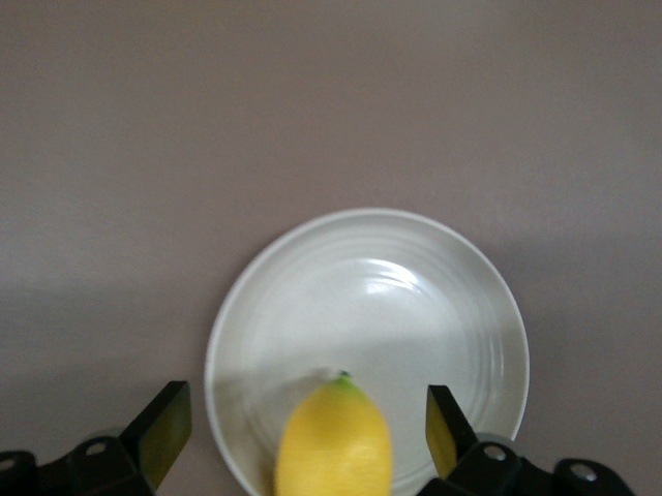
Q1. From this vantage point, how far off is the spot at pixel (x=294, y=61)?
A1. The spot at pixel (x=294, y=61) sits about 26.0 cm away.

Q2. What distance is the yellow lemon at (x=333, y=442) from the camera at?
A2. Estimated at 20.2 cm.

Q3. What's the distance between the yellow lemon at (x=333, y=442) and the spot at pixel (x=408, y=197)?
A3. Close to 15.7 cm.

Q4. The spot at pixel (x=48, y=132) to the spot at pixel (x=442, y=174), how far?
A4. I get 24.7 cm.

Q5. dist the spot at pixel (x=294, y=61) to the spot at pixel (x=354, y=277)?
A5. I'd say 14.6 cm.

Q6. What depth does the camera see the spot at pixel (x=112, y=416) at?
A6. Around 23.8 cm.

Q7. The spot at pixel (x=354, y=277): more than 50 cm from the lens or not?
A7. no

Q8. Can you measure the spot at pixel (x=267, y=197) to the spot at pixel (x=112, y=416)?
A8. About 16.2 cm, straight-line.

